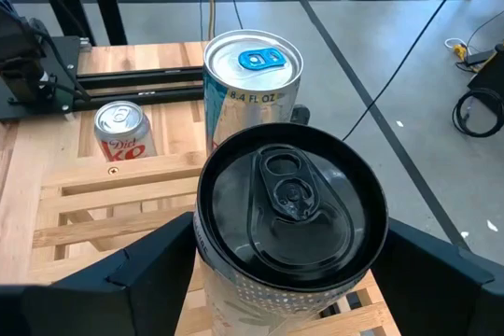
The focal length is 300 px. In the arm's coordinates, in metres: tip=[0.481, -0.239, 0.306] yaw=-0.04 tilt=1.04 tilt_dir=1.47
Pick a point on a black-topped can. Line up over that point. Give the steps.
Black-topped can: pixel (290, 214)
Spot straight below the gripper: (283, 221)
Gap right in the image ≈ -0.002 m
Gap up in the image ≈ -0.008 m, ignoring height (the point only appears above the landing spot because of the viewpoint)
Image right, in the arm's axes = (cos(yaw), sin(yaw)) = (cos(-0.04), sin(-0.04)) = (0.999, -0.040)
Image up, in the arm's axes = (-sin(yaw), cos(yaw)) = (0.040, 0.999)
Move = gap right · image right + gap up · image up = -0.002 · (0.999, -0.040) + (-0.008) · (0.040, 0.999) = (-0.002, -0.008) m
Goal = tip + move = (0.481, -0.239) + (-0.002, -0.008) = (0.479, -0.247) m
Distance to move = √((-0.002)² + (-0.008)²) = 0.008 m
Lined up before the move (within 0.02 m)? 0.008 < 0.02, so yes
